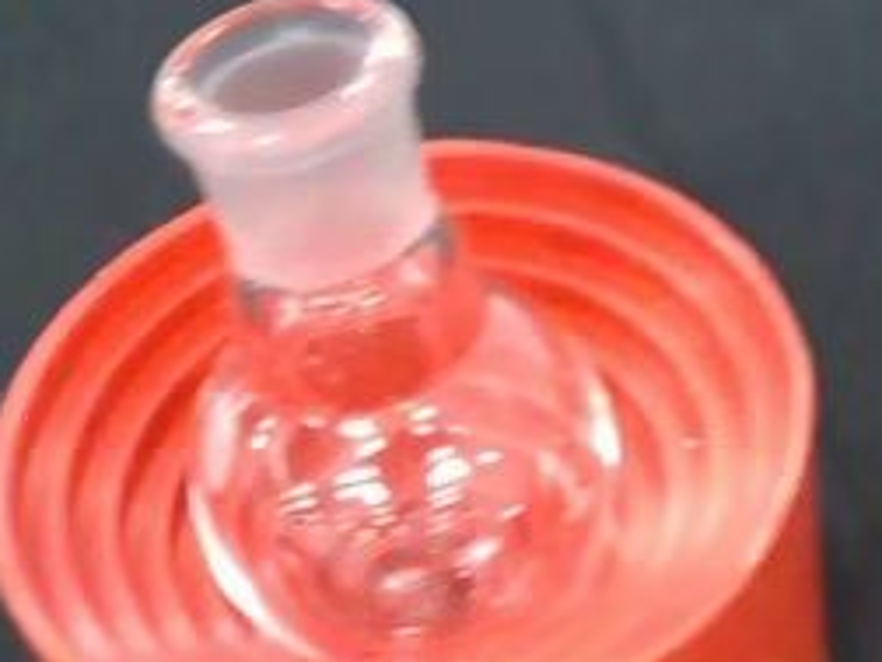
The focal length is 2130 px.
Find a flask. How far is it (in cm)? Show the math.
Pixel: (404, 446)
Edge pixels: (179, 50), (492, 641)
Apparent size = sqrt((492 - 179)^2 + (641 - 50)^2) = 669 px
Actual size ≈ 7.3 cm
Distance from the camera = focal length * actual size / apparent size = 2130 * 7.3 / 669 = 23.2 cm
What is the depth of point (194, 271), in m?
0.265
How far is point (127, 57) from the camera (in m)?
0.370
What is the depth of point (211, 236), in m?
0.266
